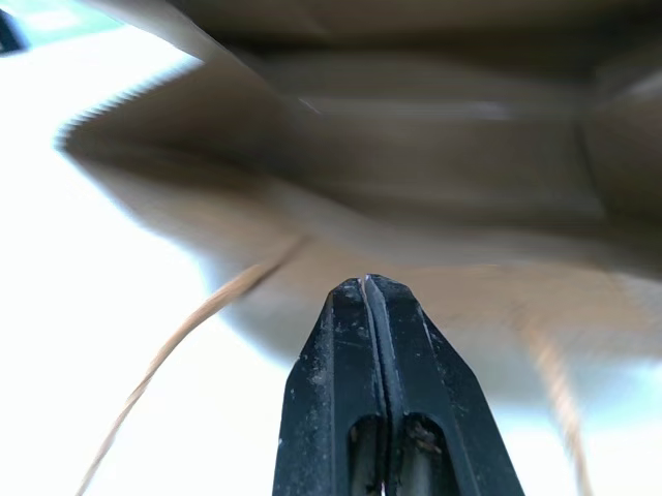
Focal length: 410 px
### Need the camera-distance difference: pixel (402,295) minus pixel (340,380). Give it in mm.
About 20 millimetres

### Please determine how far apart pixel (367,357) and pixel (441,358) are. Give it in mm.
About 12 millimetres

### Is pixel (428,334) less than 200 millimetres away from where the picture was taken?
Yes

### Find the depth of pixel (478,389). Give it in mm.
About 62 millimetres

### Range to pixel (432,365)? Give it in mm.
About 64 millimetres

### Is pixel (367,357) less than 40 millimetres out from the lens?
No

